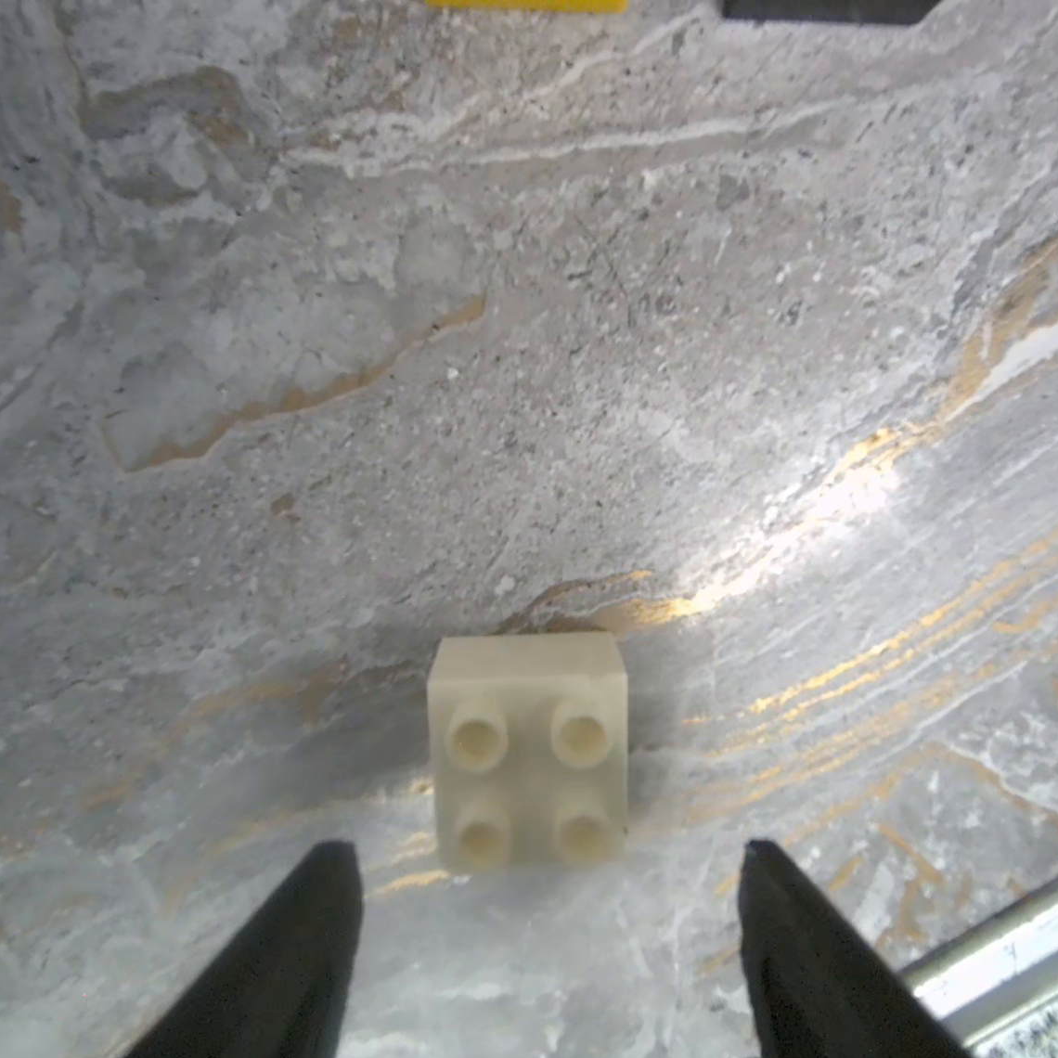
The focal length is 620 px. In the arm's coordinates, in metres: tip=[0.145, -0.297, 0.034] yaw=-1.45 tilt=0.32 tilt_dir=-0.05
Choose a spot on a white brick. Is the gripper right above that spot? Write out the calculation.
White brick: pixel (530, 751)
Going straight down, the gripper lands at: (547, 841)
Offset right in the picture: about -0.002 m
Offset up in the picture: about 0.014 m
Picture right, in the arm's axes = (cos(yaw), sin(yaw)) = (cos(-1.45), sin(-1.45)) = (0.121, -0.993)
Picture up, in the arm's axes = (-sin(yaw), cos(yaw)) = (0.993, 0.121)
Move = offset right * picture right + offset up * picture up = -0.002 * (0.121, -0.993) + 0.014 * (0.993, 0.121) = (0.014, 0.004) m
New position = tip + move = (0.145, -0.297) + (0.014, 0.004) = (0.159, -0.293) m
Length of the move = sqrt(0.014^2 + 0.004^2) = 0.015 m
Lined up (within 0.02 m)? 0.015 < 0.02, so yes
